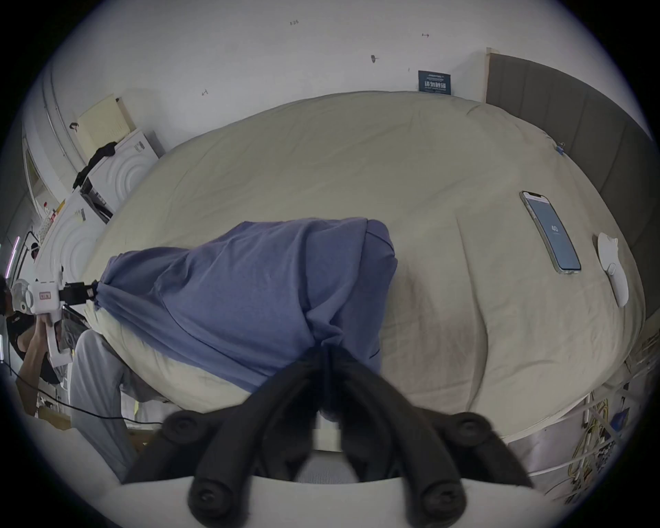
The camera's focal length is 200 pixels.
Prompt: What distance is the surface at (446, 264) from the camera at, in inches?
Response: 6.6in, roughly.

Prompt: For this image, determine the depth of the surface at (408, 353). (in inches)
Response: I'd estimate 5.4in.

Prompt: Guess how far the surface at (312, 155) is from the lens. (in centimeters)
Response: Depth: 31.6cm.

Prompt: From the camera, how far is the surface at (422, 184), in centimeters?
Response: The camera is 23.0cm from the surface at (422, 184).

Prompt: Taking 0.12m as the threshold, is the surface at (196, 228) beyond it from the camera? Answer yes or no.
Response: yes

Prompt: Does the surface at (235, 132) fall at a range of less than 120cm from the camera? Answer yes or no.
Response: yes

